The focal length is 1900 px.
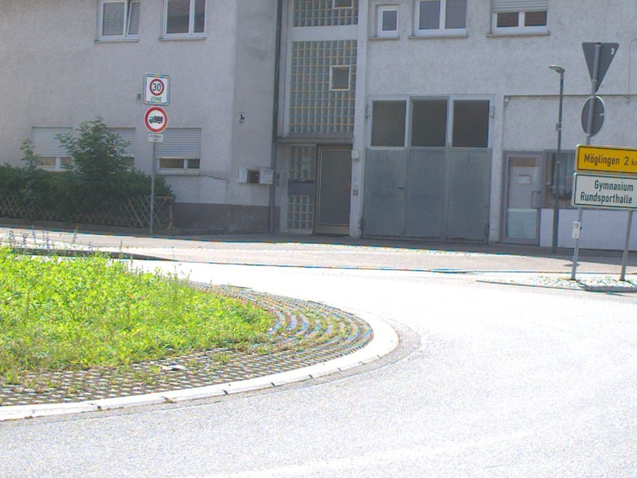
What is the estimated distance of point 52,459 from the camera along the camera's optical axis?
9.21m

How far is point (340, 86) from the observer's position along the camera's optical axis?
4537cm

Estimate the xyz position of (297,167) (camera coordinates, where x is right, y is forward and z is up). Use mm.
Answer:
(-506, 45957, 1707)

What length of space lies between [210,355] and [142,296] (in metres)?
1.97

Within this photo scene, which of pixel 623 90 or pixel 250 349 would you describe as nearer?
pixel 250 349

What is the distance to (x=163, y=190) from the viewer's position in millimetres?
43724

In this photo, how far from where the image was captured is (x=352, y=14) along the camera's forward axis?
45.2 metres

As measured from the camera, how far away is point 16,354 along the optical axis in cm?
1176

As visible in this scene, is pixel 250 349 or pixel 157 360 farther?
pixel 250 349

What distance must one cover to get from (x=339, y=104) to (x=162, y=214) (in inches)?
203

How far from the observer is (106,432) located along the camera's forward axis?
1006 centimetres

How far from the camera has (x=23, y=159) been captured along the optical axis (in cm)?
4896

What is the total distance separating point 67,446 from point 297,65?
120ft

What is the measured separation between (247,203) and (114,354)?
3226 cm

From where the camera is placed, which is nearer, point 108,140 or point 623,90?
point 623,90

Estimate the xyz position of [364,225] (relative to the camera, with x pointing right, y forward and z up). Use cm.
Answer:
(109, 4465, 33)

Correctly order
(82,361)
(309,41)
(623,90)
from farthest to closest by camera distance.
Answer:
(309,41) > (623,90) > (82,361)

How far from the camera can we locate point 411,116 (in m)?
45.5

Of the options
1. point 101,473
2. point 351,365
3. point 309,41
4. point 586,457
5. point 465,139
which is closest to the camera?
point 101,473

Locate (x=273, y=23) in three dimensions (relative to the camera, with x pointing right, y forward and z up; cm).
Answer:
(-106, 4498, 507)

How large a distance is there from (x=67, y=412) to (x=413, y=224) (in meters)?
33.7

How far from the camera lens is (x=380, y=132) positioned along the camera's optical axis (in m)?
44.6

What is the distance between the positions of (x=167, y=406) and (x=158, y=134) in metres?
35.6
